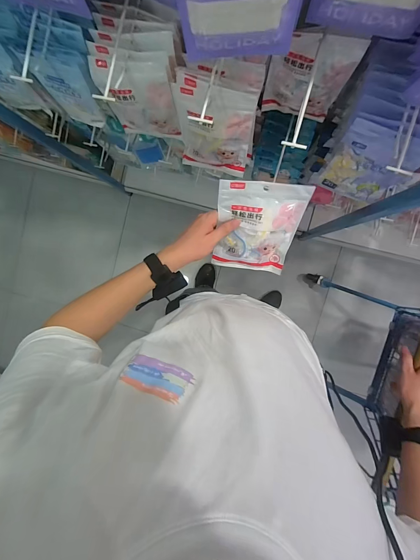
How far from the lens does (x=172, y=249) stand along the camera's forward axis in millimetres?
504

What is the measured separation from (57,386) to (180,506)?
0.539ft

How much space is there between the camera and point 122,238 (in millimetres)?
1696

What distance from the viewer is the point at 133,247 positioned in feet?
5.581

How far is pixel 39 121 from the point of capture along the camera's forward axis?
1039mm

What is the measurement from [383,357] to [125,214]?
4.919ft

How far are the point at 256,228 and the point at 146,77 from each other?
1.220ft

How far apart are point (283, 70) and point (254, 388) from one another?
62.5 cm

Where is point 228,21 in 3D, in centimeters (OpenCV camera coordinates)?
(2.5, -34.0, 36.4)

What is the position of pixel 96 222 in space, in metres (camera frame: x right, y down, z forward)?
(-0.705, -0.356, 1.719)

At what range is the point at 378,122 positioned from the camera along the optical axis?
0.497 metres

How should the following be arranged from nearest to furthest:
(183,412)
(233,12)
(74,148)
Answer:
(183,412)
(233,12)
(74,148)

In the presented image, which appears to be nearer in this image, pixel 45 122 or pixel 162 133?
pixel 162 133

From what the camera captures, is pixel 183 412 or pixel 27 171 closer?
pixel 183 412

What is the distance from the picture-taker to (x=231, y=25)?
36.6cm

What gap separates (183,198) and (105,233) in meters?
0.560

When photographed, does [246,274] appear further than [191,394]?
Yes

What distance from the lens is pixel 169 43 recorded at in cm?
51.4

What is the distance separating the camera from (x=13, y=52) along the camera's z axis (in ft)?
1.782

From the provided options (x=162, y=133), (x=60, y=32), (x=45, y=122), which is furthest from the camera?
(x=45, y=122)

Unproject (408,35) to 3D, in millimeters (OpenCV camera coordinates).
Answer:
(280, -345, 390)

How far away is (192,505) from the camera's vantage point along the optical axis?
0.592 ft

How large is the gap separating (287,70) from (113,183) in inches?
45.02
